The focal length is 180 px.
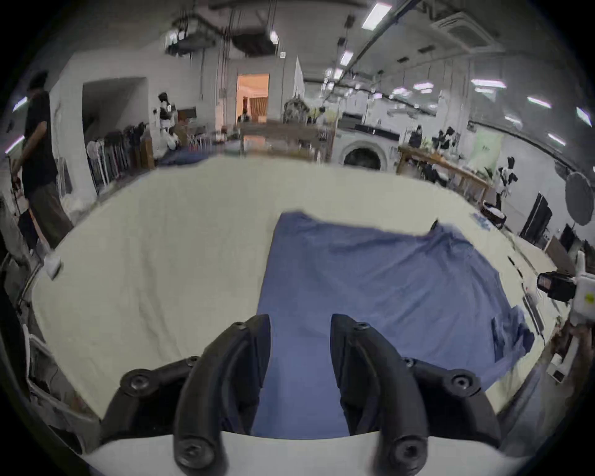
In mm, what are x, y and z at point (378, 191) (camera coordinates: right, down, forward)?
(333, -195, 666)

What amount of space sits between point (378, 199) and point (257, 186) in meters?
0.436

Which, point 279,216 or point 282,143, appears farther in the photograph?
point 282,143

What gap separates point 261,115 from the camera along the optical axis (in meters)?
5.081

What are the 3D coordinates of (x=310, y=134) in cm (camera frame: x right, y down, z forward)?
(11.9, -92.7, 140.5)

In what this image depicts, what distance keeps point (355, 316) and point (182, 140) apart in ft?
16.013

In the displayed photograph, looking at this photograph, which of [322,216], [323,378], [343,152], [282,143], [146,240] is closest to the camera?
[323,378]

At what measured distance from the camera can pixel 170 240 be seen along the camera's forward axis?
0.320 metres

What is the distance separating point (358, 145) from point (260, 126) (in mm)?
856

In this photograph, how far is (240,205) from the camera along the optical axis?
0.460 meters

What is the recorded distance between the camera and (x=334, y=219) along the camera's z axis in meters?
0.456

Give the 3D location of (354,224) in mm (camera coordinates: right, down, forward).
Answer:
(148, -37, 446)

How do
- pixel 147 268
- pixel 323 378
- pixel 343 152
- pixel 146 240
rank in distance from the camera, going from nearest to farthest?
pixel 323 378 < pixel 147 268 < pixel 146 240 < pixel 343 152

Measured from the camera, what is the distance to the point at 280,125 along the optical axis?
1309 mm

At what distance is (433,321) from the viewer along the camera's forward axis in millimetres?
235

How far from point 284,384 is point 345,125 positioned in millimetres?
1576

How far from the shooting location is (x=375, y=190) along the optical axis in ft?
2.197

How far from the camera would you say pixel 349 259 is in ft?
1.123

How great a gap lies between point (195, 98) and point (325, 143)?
5.565m

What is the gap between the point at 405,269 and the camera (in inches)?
13.01

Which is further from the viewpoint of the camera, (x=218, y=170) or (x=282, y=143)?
(x=282, y=143)

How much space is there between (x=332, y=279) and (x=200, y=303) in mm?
221
